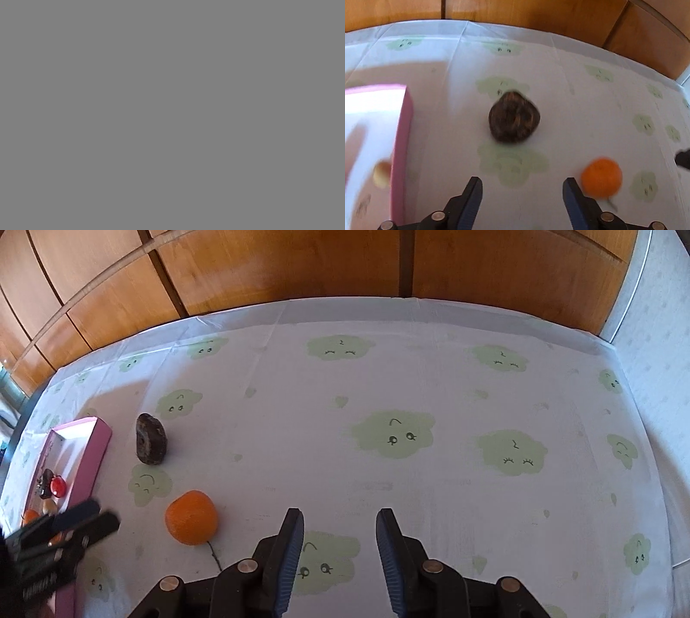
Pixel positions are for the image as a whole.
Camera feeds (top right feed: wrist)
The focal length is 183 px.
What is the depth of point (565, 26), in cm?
35.4
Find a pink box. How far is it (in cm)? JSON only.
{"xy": [403, 157], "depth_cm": 13.4}
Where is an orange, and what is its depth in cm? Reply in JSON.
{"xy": [602, 177], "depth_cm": 15.1}
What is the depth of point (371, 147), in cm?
13.3
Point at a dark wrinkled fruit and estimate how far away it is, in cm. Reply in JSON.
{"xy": [514, 120], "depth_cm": 16.8}
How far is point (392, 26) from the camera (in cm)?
25.1
